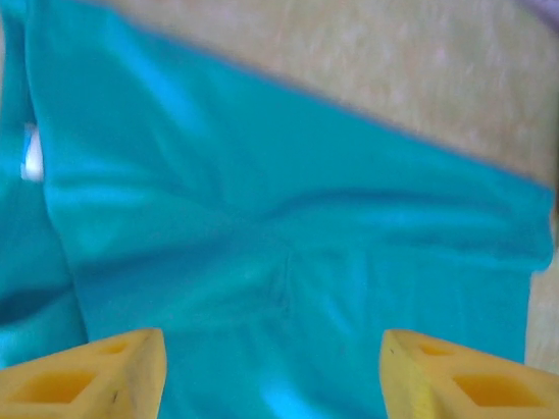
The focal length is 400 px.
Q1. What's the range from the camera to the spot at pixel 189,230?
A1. 0.260 m

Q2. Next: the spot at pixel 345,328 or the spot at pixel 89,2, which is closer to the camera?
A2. the spot at pixel 89,2

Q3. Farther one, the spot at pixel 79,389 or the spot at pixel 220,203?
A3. the spot at pixel 220,203

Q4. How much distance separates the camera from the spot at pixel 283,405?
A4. 0.304 m

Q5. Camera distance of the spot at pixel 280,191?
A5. 0.300 m

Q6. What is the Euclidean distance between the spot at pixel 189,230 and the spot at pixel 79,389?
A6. 0.191 m

